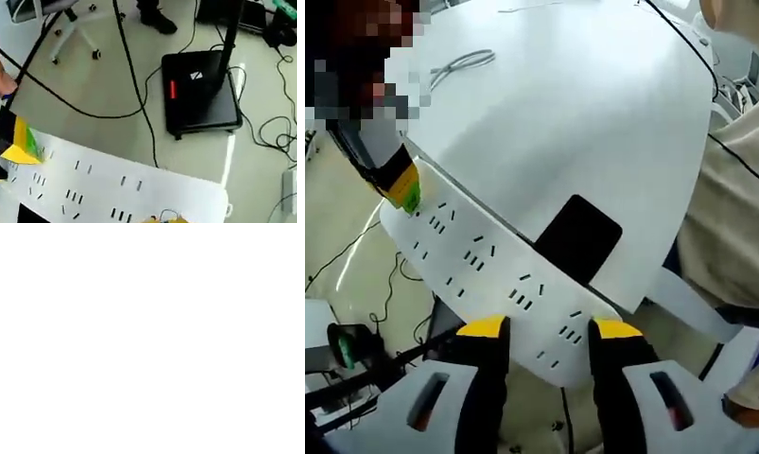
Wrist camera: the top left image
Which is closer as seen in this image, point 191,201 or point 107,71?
point 191,201

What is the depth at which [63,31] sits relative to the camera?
1.37m

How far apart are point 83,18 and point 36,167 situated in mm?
1556

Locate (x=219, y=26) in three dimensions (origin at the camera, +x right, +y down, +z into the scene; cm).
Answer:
(43.9, -55.7, 109.0)

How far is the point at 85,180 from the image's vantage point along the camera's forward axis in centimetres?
13.1

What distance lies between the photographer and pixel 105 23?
1.30 meters

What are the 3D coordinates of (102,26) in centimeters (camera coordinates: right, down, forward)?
(-34.8, -63.0, 129.5)

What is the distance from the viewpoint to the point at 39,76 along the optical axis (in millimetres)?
1271

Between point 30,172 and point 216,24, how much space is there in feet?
4.14

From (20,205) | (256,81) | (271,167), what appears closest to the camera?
(20,205)

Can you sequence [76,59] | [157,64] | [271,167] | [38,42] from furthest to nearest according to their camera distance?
[38,42] → [76,59] → [157,64] → [271,167]

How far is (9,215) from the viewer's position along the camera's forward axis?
0.15 metres

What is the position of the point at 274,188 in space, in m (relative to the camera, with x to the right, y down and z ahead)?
(0.586, 0.343, 0.696)

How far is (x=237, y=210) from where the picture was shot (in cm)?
70.3

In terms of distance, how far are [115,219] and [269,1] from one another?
1.69m

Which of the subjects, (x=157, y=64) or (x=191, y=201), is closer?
(x=191, y=201)

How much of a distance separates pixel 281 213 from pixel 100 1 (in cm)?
194.3

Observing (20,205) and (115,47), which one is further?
(115,47)

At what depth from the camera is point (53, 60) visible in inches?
48.15

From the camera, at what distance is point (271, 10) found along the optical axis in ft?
3.50

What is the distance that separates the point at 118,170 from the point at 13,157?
3.24 inches

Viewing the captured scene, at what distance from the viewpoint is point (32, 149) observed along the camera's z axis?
0.422 ft

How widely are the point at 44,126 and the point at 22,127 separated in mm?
1165
